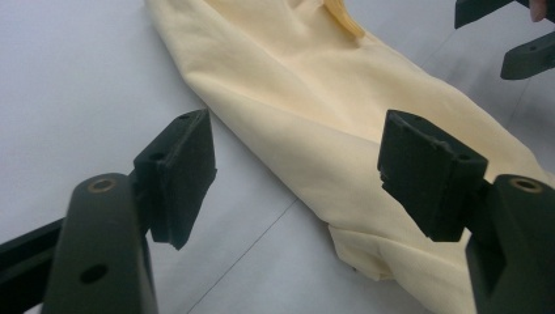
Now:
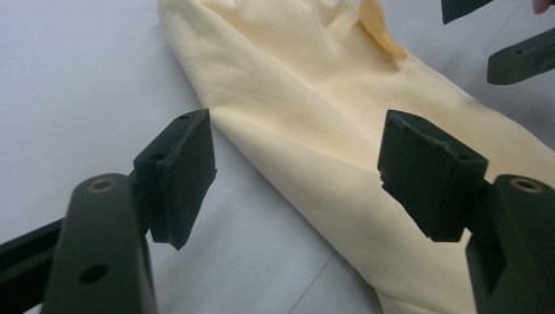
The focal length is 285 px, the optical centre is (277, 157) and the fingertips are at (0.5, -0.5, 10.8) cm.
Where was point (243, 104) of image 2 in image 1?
[215, 70]
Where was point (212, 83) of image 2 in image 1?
[188, 50]
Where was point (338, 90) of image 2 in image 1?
[304, 64]
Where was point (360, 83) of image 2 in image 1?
[324, 57]
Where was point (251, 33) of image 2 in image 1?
[223, 9]
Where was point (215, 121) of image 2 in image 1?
[189, 83]
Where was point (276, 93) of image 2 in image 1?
[244, 60]
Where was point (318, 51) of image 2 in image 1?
[286, 29]
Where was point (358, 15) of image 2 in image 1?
out of view
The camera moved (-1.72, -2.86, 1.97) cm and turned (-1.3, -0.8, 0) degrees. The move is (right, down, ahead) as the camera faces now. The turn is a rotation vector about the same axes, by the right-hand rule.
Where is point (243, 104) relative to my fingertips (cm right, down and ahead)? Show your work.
Same point in image 1: (215, 70)
Lens distortion: small
Corrected for the turn = (215, 70) rotated by (1.3, 0.8, 0) degrees = (219, 63)
Disparity in y = 63 − 104 = -41 px
Pixels from centre = 63 − 157 = -94 px
Depth = (focal length × move down − pixels from centre × move ahead) ÷ disparity = (285 × (-2.86) − (-94) × 1.97) ÷ (-41) = (-815.1 − (-185.18)) ÷ (-41) = -629.92 ÷ (-41) = 15.4 cm
Right of the camera = (x − centre x) × depth ÷ focal length = (243 − 277) × 15.4 ÷ 285 = -1.8 cm
Down from the camera = (y − centre y) × depth ÷ focal length = (104 − 157) × 15.4 ÷ 285 = -2.9 cm
From the fingertips = (right, down, depth) − fingertips = (-1.8, -2.9, 15.4) − (0.5, -0.5, 10.8) = (-2.3, -2.4, 4.6) cm
Between the fingers? no
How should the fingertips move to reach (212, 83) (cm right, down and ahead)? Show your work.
Same point in image 1: (188, 50)
Lens distortion: small
Corrected for the turn = (188, 50) rotated by (1.3, 0.8, 0) degrees = (192, 43)
Disparity in y = 43 − 83 = -40 px
Pixels from centre = 43 − 157 = -114 px
Depth = (focal length × move down − pixels from centre × move ahead) ÷ disparity = (285 × (-2.86) − (-114) × 1.97) ÷ (-40) = (-815.1 − (-224.58)) ÷ (-40) = -590.52 ÷ (-40) = 14.8 cm
Right of the camera = (x − centre x) × depth ÷ focal length = (212 − 277) × 14.8 ÷ 285 = -3.4 cm
Down from the camera = (y − centre y) × depth ÷ focal length = (83 − 157) × 14.8 ÷ 285 = -3.8 cm
From the fingertips = (right, down, depth) − fingertips = (-3.4, -3.8, 14.8) − (0.5, -0.5, 10.8) = (-3.9, -3.3, 4.0) cm
Between the fingers? no
